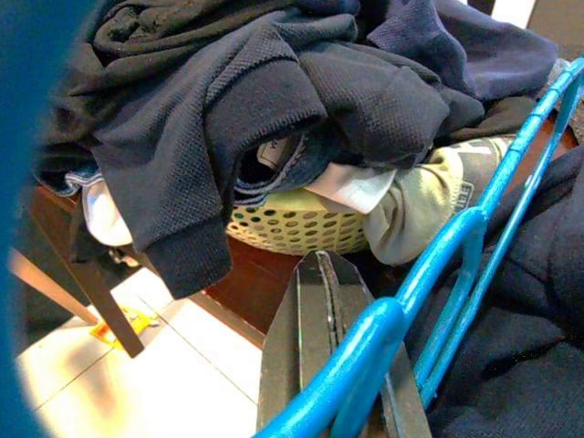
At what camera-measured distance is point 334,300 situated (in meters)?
0.079

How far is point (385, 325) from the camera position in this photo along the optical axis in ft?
0.205

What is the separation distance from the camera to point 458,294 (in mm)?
132

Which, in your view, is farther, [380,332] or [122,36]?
[122,36]

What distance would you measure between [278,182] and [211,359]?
904mm

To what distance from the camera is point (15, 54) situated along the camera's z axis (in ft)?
0.250

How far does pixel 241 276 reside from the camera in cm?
26.9

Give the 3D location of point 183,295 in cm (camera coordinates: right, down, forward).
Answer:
(-3.6, 2.7, 12.1)

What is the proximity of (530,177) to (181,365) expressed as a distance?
0.937 m

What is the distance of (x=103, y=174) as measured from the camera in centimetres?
15.9

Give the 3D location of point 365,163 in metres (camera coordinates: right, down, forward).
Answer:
(0.033, -0.023, 0.168)

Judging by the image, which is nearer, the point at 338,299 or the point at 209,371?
the point at 338,299

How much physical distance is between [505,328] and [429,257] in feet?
0.390

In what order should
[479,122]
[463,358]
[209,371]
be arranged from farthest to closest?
[209,371], [479,122], [463,358]

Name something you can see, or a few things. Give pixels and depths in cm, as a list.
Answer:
- pale yellow basket (292, 229): 22.1 cm

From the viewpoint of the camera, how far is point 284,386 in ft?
0.219

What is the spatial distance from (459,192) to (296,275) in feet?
0.411

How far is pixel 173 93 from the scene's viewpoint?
0.436 ft
